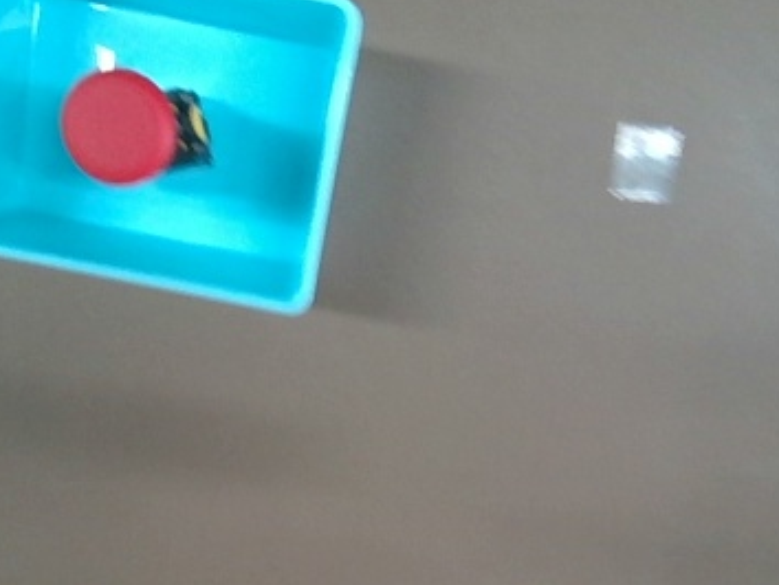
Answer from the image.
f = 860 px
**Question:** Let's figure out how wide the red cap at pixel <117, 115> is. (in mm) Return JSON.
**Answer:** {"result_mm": 38}

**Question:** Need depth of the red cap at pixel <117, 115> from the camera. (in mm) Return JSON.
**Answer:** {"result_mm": 284}

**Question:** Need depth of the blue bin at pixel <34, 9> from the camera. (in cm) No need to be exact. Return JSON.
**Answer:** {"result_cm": 34}

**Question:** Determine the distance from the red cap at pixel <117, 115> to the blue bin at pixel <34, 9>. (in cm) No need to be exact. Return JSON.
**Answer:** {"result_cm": 10}

